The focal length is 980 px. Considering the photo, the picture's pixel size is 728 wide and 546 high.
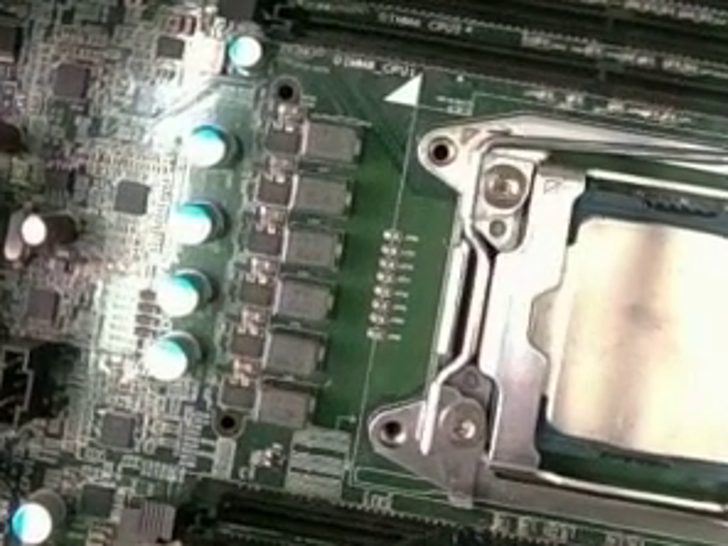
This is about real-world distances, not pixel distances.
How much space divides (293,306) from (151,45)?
0.059 meters

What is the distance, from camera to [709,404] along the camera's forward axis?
18.4 centimetres

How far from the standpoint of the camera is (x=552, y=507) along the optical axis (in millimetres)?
194

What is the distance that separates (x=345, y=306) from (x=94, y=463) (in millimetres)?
59

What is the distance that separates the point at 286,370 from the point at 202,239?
0.096 ft

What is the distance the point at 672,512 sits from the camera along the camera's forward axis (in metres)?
0.192

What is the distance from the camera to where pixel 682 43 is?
0.184 metres

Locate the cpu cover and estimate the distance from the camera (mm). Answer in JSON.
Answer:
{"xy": [498, 303], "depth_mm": 187}

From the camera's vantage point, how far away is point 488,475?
19.3cm

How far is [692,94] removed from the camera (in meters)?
0.185

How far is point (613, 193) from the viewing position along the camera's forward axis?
186 mm

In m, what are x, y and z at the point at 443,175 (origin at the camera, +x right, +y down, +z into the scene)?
(0.016, -0.019, 0.189)

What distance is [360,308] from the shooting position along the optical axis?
7.62 inches

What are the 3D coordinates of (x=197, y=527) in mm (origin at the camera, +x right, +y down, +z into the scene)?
(-30, 46, 185)

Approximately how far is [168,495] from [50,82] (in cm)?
8.6
